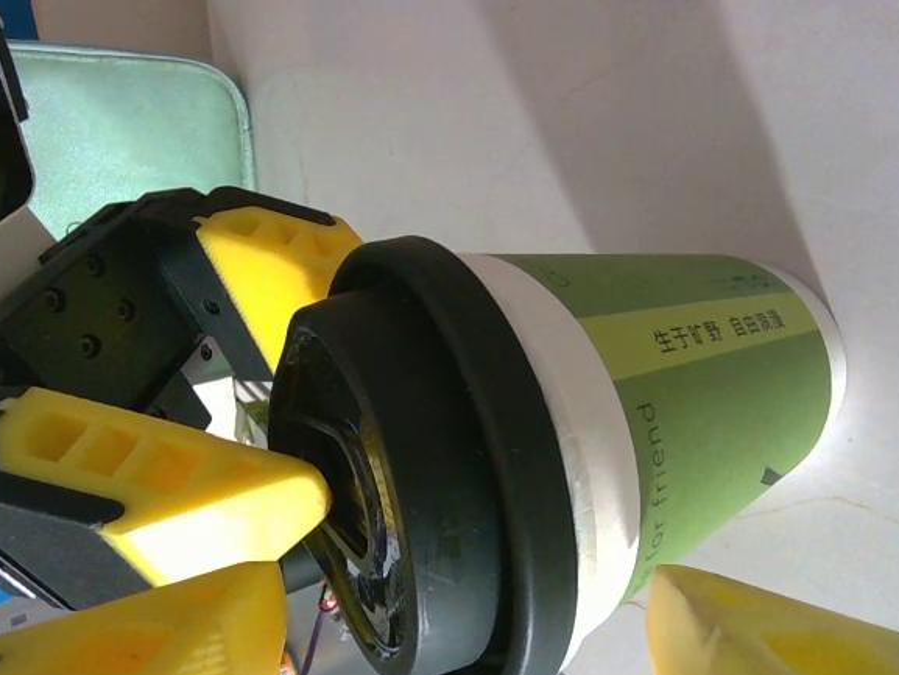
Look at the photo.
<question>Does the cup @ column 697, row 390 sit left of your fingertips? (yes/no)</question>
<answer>No</answer>
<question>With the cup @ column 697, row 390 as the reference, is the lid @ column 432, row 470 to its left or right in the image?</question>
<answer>left</answer>
